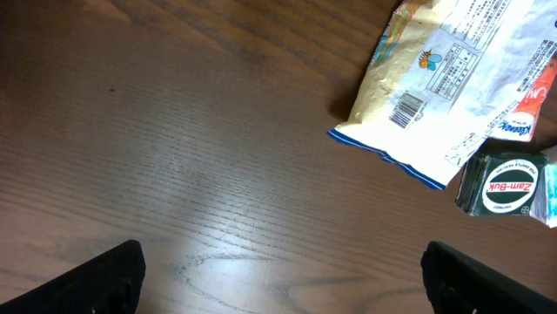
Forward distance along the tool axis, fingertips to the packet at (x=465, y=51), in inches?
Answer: Approx. 5.8 in.
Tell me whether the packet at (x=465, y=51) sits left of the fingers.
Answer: Nope.
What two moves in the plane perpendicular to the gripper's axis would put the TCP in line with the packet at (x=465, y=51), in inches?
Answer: Right by 5.3 in and up by 2.0 in.
